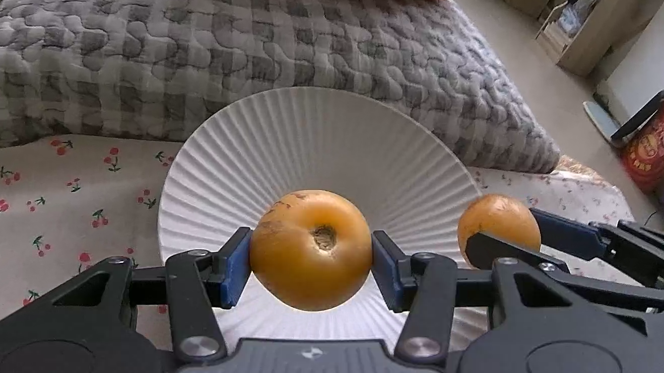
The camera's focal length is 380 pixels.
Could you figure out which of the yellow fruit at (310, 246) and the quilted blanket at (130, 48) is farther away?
the quilted blanket

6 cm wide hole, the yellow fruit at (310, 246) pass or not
yes

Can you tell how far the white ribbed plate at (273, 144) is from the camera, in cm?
24.6 cm

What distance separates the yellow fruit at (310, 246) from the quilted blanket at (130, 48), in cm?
18.3 cm

